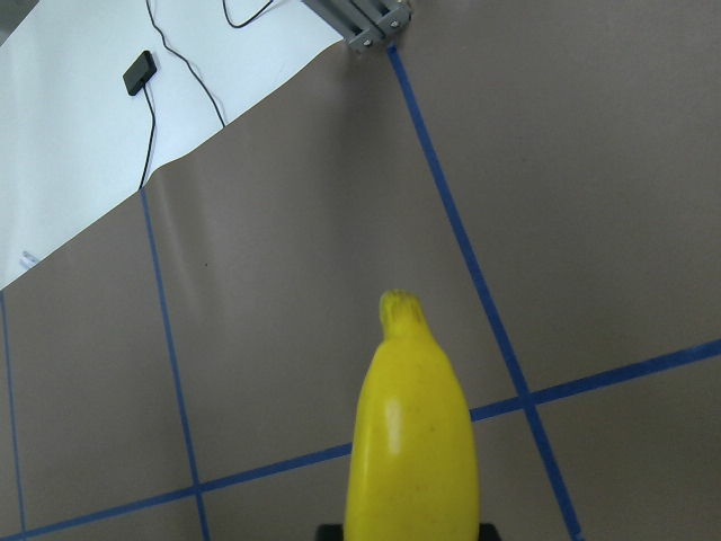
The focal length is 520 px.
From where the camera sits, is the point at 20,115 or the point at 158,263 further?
the point at 20,115

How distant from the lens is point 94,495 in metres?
0.70

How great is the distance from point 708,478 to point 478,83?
1.160ft

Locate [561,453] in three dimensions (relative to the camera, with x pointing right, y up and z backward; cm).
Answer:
(15.4, -14.2, -39.9)

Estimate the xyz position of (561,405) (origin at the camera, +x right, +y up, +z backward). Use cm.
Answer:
(15.6, -10.6, -40.3)

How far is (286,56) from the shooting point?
0.74 metres

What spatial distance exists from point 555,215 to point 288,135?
1.000 feet

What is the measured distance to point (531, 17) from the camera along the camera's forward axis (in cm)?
44.5

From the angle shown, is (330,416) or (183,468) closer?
(330,416)

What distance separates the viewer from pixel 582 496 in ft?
1.27

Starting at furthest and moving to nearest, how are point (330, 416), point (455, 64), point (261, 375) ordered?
point (261, 375)
point (330, 416)
point (455, 64)

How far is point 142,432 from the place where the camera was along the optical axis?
66.4 centimetres

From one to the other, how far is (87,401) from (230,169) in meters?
0.40

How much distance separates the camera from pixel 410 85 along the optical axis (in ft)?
1.65

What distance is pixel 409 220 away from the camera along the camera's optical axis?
0.49m

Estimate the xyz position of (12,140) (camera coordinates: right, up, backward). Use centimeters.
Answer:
(-78.1, 28.8, -116.2)

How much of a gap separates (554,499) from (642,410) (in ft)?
0.32

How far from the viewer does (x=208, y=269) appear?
62.6 cm

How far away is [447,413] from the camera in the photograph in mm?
142

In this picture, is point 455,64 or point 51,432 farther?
point 51,432

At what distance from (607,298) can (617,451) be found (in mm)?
112

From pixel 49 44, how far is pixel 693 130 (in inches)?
48.78

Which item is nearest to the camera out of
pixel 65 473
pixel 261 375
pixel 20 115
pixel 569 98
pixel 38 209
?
pixel 569 98
